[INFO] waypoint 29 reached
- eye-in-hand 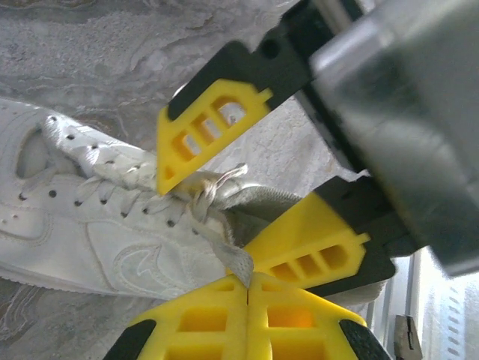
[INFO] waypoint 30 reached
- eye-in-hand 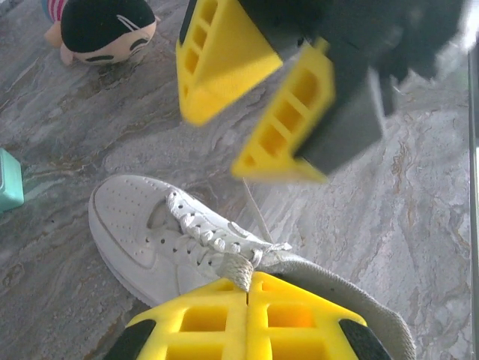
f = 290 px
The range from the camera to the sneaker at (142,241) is 0.24 m.
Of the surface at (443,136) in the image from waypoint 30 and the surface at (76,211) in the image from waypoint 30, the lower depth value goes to the surface at (76,211) in the image from waypoint 30.
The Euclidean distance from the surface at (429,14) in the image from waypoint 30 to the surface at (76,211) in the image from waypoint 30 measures 0.33 m.
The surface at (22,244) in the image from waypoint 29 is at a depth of 0.15 m.
